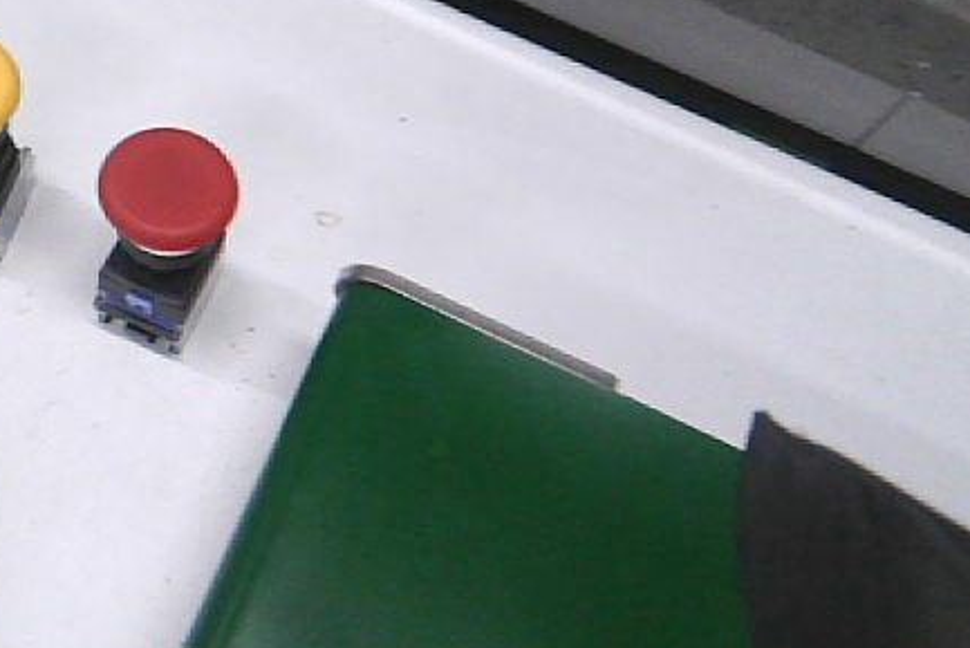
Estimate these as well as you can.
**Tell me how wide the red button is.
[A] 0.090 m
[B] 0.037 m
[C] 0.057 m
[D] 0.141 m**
B

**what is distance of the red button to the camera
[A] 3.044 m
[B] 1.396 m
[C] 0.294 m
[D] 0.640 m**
C

